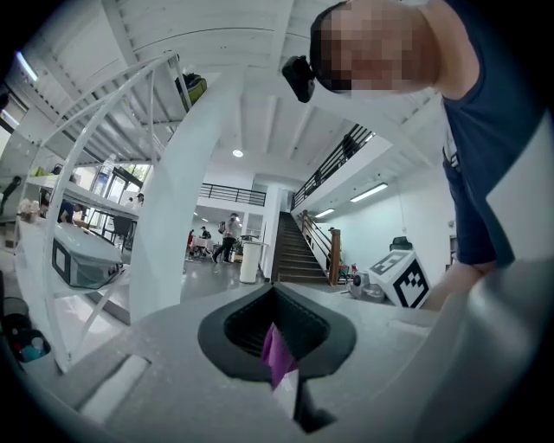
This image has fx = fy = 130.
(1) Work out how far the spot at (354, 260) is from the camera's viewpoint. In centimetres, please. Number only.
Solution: 381.7
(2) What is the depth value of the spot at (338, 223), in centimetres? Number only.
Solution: 488.8
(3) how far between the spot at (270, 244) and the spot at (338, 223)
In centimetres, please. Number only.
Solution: 338.7
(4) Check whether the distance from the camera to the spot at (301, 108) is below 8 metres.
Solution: yes
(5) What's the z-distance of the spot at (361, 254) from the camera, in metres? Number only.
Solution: 3.576
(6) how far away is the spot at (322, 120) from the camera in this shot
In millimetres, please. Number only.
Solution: 4122
